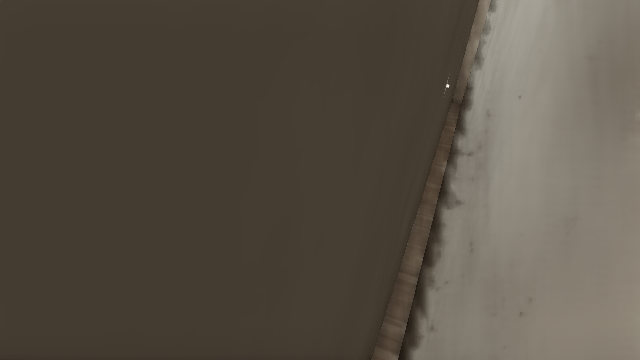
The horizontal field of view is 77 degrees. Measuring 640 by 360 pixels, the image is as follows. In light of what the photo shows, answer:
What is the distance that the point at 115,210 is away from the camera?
0.222 feet

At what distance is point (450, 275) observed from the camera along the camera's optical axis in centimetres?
52.4

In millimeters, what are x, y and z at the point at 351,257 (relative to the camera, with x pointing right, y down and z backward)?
(27, 66, -341)

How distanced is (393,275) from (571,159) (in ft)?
4.398

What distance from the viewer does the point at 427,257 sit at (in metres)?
1.537

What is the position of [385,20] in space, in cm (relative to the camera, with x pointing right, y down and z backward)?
(3.6, -8.9, -22.3)

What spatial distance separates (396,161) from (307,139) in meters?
0.346

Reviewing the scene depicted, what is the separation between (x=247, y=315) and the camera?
0.461 ft

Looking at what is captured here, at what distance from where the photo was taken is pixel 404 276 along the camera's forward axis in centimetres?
200.9

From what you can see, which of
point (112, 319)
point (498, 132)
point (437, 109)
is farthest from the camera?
point (437, 109)

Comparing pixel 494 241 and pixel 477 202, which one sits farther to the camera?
pixel 477 202

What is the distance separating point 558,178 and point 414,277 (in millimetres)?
1927

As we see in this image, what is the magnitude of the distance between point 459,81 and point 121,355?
4376 mm

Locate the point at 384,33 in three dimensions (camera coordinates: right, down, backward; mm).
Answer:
(37, -84, -230)

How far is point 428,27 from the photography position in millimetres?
429

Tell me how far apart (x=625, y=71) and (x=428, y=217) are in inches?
94.10

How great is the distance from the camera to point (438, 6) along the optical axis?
468 mm

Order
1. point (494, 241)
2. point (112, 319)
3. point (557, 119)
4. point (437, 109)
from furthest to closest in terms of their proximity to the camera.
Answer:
point (437, 109)
point (494, 241)
point (557, 119)
point (112, 319)

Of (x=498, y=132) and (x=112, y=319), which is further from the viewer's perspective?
(x=498, y=132)

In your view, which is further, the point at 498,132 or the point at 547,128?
the point at 498,132

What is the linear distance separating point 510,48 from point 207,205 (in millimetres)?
595

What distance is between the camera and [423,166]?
1.401 m

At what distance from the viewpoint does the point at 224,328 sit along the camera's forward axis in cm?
12.4
